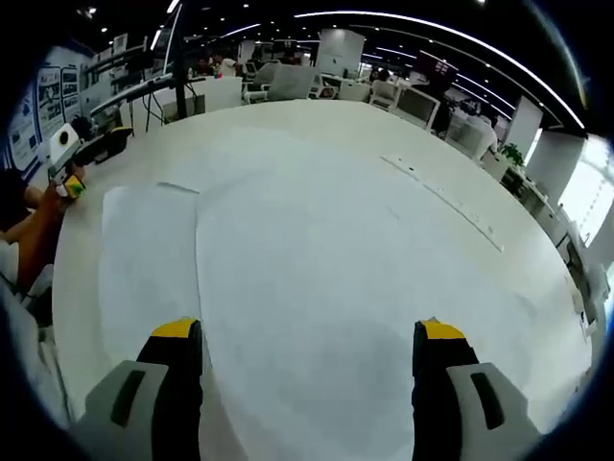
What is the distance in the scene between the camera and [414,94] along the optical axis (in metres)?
1.406

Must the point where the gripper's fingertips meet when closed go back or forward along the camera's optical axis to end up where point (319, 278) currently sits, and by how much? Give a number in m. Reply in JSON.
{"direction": "forward", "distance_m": 0.029}

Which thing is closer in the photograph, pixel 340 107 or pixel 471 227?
pixel 471 227

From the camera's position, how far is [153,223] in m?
0.170

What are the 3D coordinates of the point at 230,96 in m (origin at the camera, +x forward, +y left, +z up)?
(1.537, 0.748, 1.333)

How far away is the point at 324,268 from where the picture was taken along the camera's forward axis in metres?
0.163

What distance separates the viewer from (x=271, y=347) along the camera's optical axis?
0.114 m

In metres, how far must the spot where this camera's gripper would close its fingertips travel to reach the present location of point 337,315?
0.014

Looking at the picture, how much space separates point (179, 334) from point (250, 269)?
0.271ft

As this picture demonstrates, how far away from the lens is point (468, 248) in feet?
0.694

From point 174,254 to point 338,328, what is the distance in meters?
0.149

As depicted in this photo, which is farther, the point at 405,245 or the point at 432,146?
the point at 432,146

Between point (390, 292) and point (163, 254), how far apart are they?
202 millimetres

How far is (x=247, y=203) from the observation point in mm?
205

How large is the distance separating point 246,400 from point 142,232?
0.184 meters

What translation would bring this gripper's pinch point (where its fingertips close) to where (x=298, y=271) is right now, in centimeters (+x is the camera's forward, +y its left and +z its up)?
(3.1, 1.8, 2.5)

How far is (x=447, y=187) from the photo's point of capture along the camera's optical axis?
12.75 inches

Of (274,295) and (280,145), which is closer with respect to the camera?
(274,295)

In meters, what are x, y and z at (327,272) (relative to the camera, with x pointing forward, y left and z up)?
(0.161, -0.016, -0.032)

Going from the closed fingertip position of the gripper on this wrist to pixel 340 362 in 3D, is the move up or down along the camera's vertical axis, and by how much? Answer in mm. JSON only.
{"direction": "down", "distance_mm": 30}

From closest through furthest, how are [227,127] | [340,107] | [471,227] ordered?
[471,227] → [227,127] → [340,107]

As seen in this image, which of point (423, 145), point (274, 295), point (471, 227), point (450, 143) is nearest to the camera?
point (274, 295)

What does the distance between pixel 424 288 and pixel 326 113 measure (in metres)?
0.547

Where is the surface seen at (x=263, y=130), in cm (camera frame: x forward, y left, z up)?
(36.4, 8.9, 20.8)

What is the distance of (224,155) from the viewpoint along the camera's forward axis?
27.6 centimetres

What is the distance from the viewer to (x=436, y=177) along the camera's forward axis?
1.140ft

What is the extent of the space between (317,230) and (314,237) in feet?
0.035
